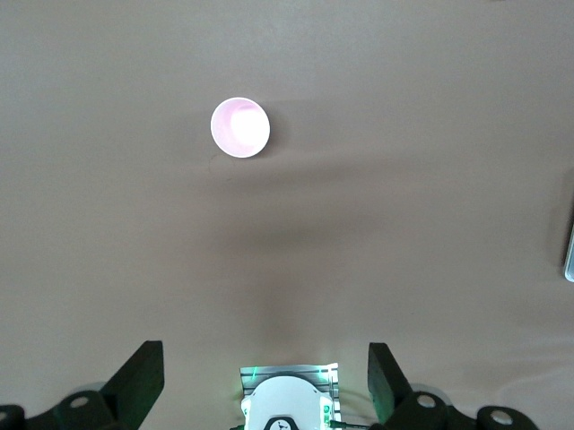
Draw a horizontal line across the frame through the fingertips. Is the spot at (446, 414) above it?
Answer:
No.
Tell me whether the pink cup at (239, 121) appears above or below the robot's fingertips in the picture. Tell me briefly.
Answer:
The pink cup at (239, 121) appears above the robot's fingertips in the picture.
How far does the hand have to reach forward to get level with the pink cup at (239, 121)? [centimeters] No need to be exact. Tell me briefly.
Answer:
To be level with the pink cup at (239, 121), the gripper must still advance 36 cm.
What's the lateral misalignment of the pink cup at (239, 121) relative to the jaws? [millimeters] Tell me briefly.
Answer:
Measured left/right from the fingertips, the pink cup at (239, 121) sits 63 mm left.
